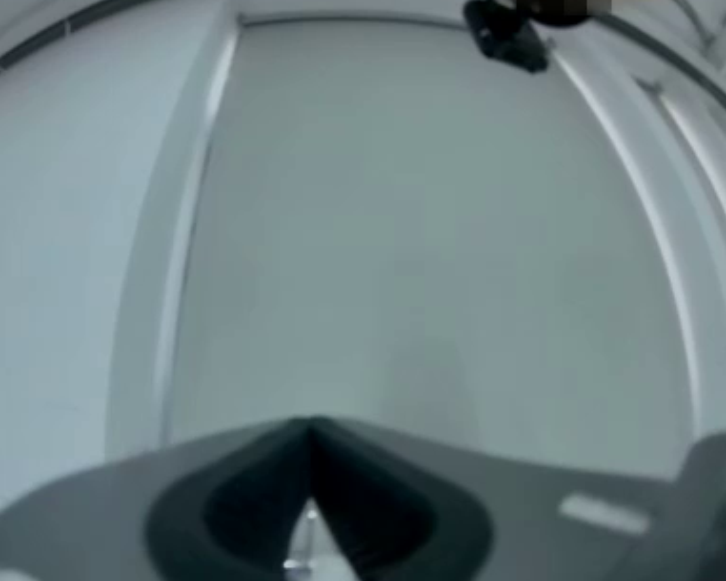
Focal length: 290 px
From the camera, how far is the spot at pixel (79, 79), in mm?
It's roughly 547 millimetres from the lens.

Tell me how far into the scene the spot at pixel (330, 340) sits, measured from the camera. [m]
About 0.570 metres from the camera.

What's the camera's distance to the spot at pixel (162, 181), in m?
Approximately 0.501 metres.

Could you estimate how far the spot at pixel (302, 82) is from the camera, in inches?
31.7 inches or so.

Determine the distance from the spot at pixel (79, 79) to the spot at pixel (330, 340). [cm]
Just about 123.7 centimetres.

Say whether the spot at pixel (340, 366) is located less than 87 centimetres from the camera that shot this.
Yes

